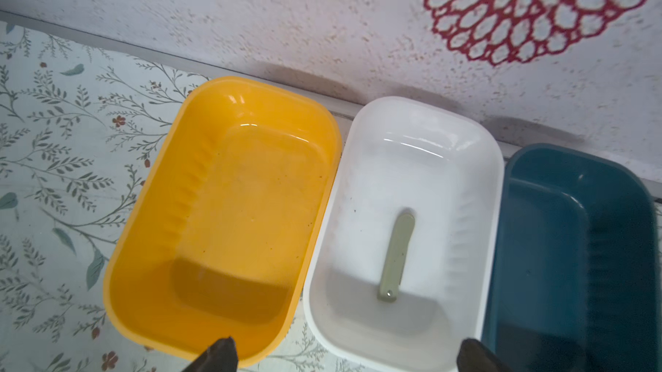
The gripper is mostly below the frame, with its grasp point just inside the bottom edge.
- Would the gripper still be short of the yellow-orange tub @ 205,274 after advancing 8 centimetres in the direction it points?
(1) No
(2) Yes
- 2
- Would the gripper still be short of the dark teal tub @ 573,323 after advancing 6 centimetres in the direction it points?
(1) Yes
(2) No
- 1
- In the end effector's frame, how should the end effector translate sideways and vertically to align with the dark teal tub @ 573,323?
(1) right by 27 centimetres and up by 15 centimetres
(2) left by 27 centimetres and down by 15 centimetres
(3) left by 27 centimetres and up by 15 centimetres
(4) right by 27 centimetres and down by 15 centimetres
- 4
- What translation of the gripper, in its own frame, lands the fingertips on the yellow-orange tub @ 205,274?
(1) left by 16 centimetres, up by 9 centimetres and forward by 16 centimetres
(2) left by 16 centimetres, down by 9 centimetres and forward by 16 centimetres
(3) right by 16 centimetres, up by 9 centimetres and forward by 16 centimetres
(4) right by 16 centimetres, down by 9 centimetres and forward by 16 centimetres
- 2
